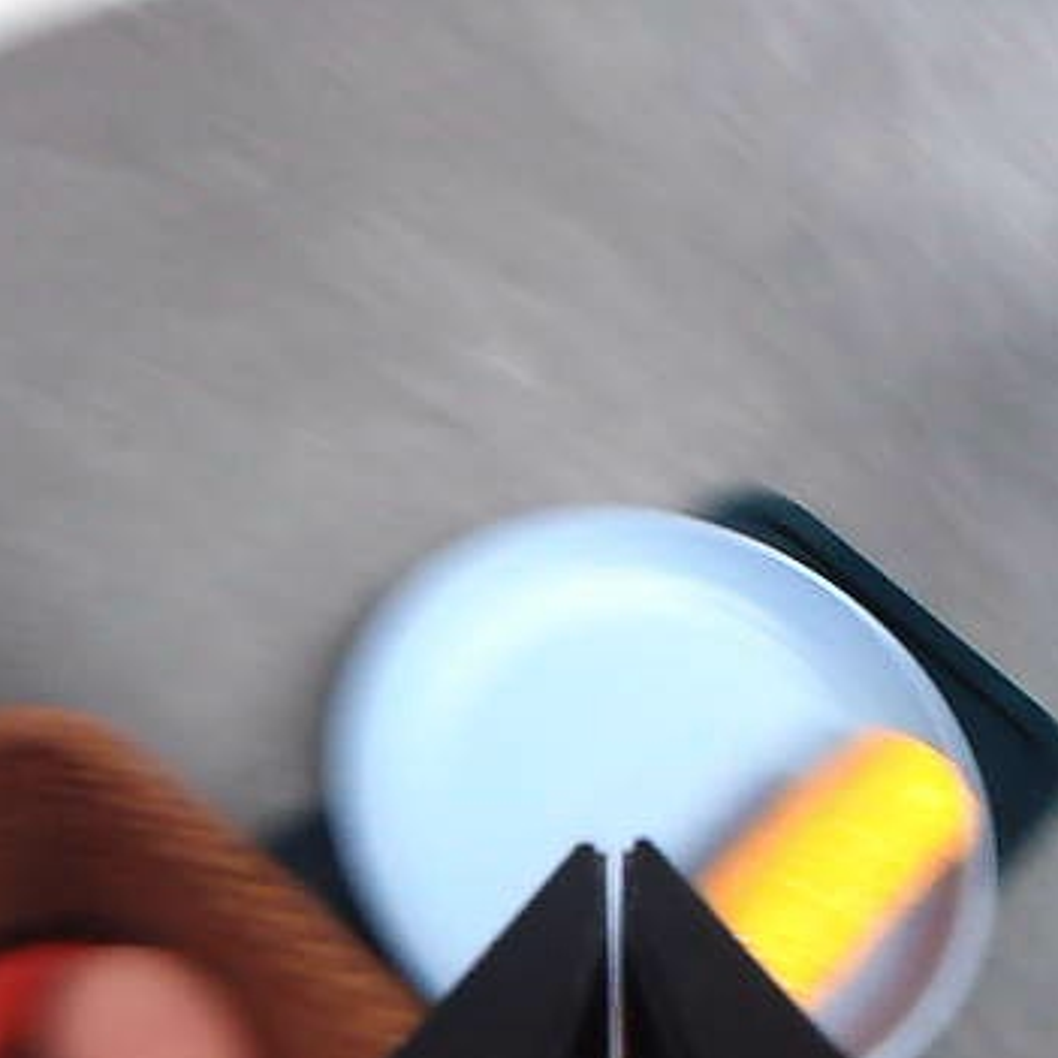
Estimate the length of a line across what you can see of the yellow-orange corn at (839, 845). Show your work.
Real size ≈ 4.8 cm
Edges: (785, 791), (902, 908)
Apparent size = √((902 - 785)² + (908 - 791)²) = 165 px
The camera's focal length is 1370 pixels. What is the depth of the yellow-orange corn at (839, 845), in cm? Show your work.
Depth = focal length × real size / apparent size = 1370 × 4.8 / 165 = 39.9 cm
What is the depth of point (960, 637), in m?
0.514
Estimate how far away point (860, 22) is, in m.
0.752
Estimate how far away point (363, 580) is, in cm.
48.2
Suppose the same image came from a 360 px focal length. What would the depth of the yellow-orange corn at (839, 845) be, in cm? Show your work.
Depth = focal length × real size / apparent size = 360 × 4.8 / 165 = 10.5 cm
